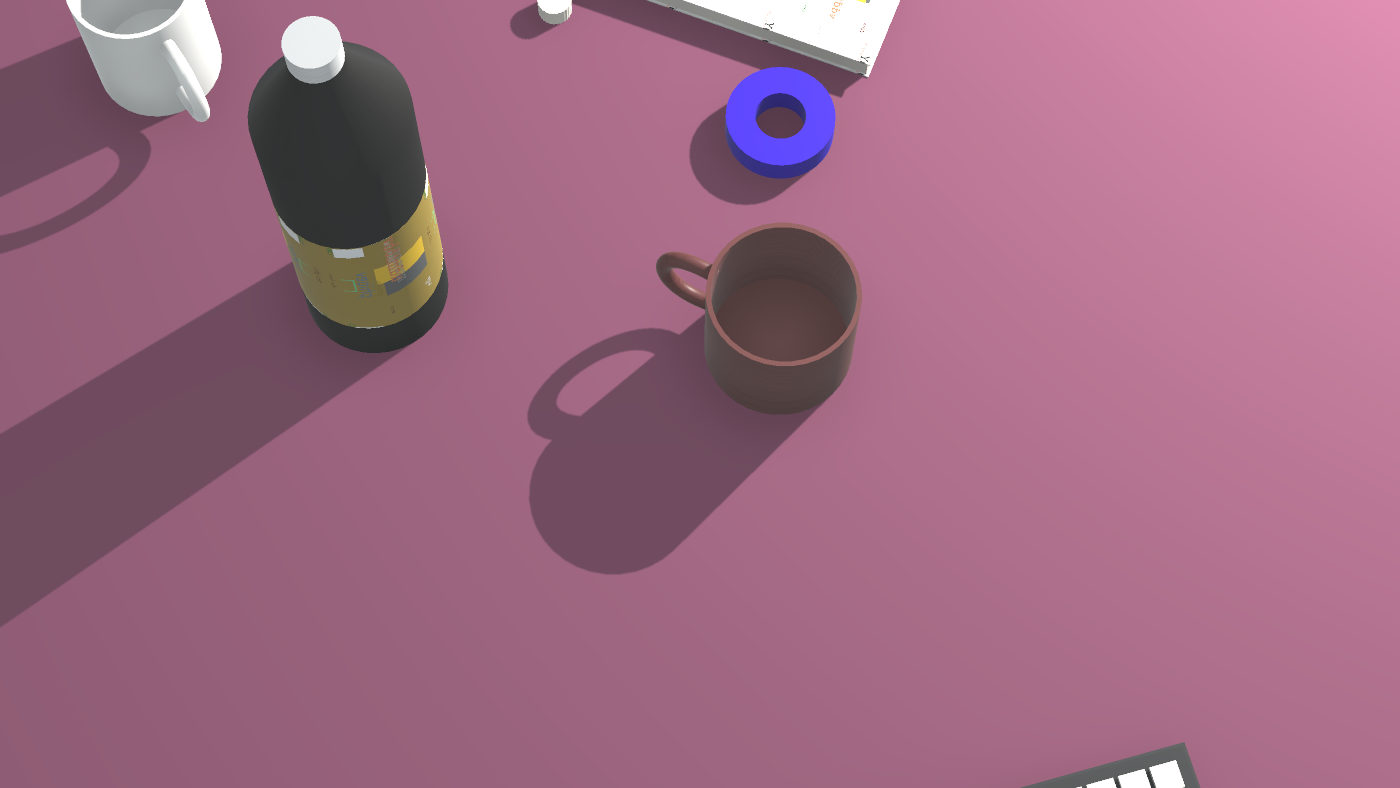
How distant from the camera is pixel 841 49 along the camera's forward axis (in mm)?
1623

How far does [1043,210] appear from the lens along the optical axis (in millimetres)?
1603

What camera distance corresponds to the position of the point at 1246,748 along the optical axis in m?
1.481

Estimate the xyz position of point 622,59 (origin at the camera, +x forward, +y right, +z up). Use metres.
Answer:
(1.637, -0.050, 0.214)

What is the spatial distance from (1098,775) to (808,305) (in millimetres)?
336

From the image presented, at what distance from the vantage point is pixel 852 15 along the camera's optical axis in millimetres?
1632

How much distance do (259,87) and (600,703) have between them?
407 millimetres

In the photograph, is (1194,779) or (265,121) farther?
(1194,779)

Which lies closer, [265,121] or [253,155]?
[265,121]

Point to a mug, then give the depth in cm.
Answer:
[774,315], 157.1 cm

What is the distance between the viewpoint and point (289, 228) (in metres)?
1.423

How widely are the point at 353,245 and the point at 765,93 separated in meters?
0.321

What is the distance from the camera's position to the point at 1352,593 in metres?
1.515

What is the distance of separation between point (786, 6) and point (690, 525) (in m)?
0.349

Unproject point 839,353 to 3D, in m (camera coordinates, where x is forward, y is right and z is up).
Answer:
(1.495, 0.082, 0.024)

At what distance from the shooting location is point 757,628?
1504mm

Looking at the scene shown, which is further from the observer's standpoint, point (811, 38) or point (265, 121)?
point (811, 38)

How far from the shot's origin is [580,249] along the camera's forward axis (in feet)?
5.215
